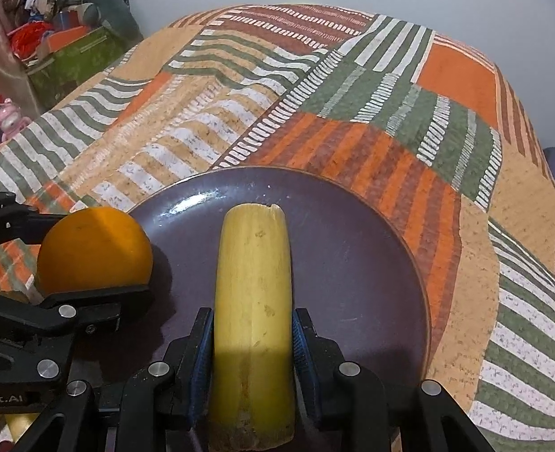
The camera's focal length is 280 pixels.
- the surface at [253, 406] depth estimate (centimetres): 8
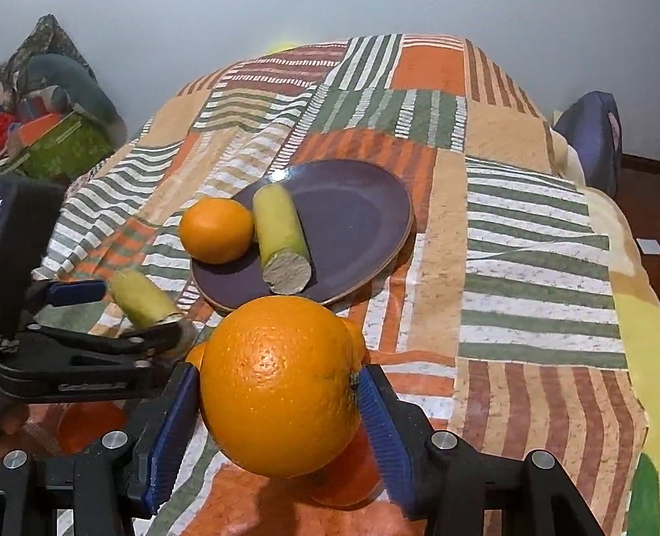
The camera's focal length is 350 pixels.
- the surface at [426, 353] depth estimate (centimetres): 21
